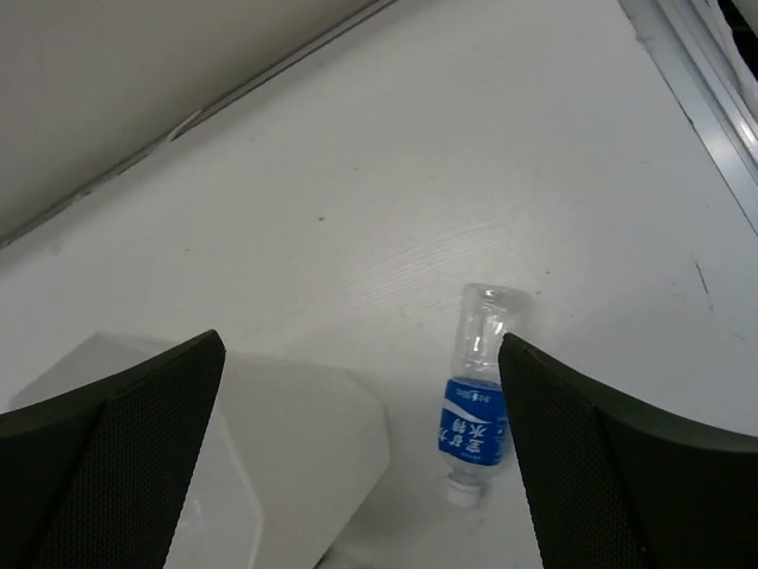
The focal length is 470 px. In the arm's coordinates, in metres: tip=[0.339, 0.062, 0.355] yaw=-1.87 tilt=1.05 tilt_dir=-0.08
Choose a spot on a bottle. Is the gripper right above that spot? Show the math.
Bottle: at (493, 311)
Going straight down, the gripper lands at: (495, 346)
Error right in the picture: about -0.002 m
Error up in the picture: about 0.036 m
Picture right, in the arm's axes = (cos(yaw), sin(yaw)) = (cos(-1.87), sin(-1.87)) = (-0.295, -0.956)
Picture up, in the arm's axes = (-sin(yaw), cos(yaw)) = (0.956, -0.295)
Move = error right * picture right + error up * picture up = -0.002 * (-0.295, -0.956) + 0.036 * (0.956, -0.295) = (0.035, -0.009) m
Target = tip + move = (0.339, 0.062) + (0.035, -0.009) = (0.374, 0.053) m
Length of the move = sqrt(0.035^2 + (-0.009)^2) = 0.036 m
Lined up (within 0.02 m)? 0.036 >= 0.02, so no
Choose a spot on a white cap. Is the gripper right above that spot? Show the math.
White cap: at (462, 494)
Going straight down, the gripper lands at: (495, 346)
Error right in the picture: about -0.031 m
Error up in the picture: about -0.143 m
Picture right, in the arm's axes = (cos(yaw), sin(yaw)) = (cos(-1.87), sin(-1.87)) = (-0.295, -0.956)
Picture up, in the arm's axes = (-sin(yaw), cos(yaw)) = (0.956, -0.295)
Move = error right * picture right + error up * picture up = -0.031 * (-0.295, -0.956) + (-0.143) * (0.956, -0.295) = (-0.128, 0.072) m
Target = tip + move = (0.339, 0.062) + (-0.128, 0.072) = (0.211, 0.134) m
Length of the move = sqrt((-0.128)^2 + 0.072^2) = 0.147 m
Lined up (within 0.02 m)? 0.147 >= 0.02, so no
